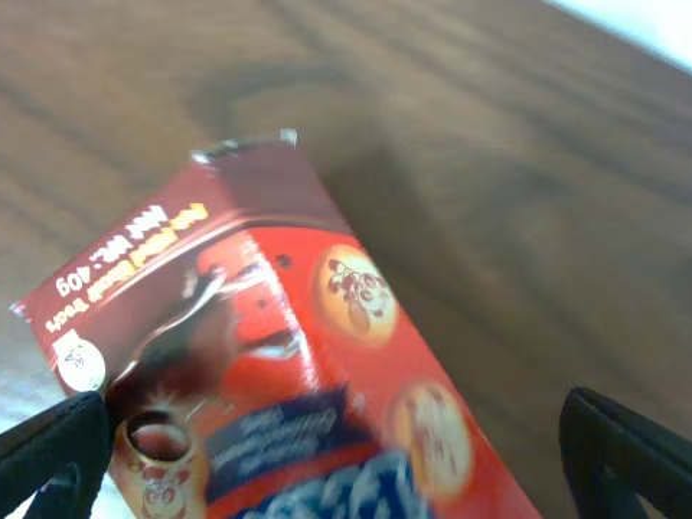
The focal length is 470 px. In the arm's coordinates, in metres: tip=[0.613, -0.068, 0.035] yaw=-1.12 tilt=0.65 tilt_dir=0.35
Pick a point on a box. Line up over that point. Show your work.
Box: pixel (316, 389)
Spot straight below the gripper: (324, 429)
Gap right in the image ≈ -0.003 m
Gap up in the image ≈ 0.008 m
Image right, in the arm's axes = (cos(yaw), sin(yaw)) = (cos(-1.12), sin(-1.12)) = (0.436, -0.900)
Image up, in the arm's axes = (-sin(yaw), cos(yaw)) = (0.900, 0.436)
Move = gap right × image right + gap up × image up = -0.003 × (0.436, -0.900) + 0.008 × (0.900, 0.436) = (0.006, 0.006) m
Target = tip + move = (0.613, -0.068) + (0.006, 0.006) = (0.619, -0.062) m
Length of the move = √(0.006² + 0.006²) = 0.008 m
Lined up before the move (within 0.02 m)? 0.008 < 0.02, so yes
